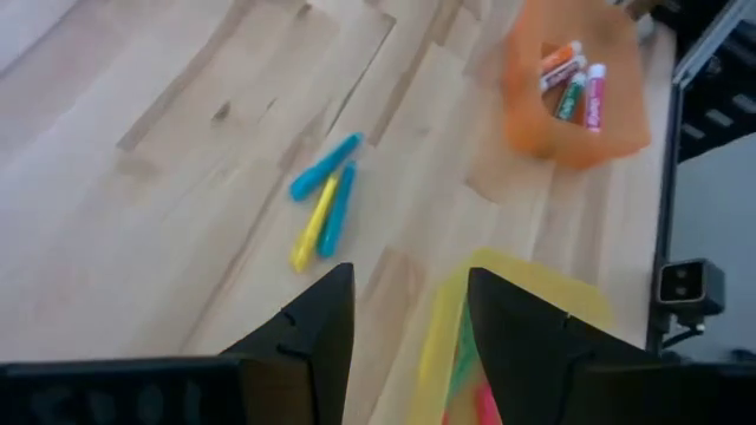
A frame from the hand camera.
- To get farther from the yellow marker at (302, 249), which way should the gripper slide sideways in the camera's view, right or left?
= right
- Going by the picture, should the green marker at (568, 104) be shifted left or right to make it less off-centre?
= left
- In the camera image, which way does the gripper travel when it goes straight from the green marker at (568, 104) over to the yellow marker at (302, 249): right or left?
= left
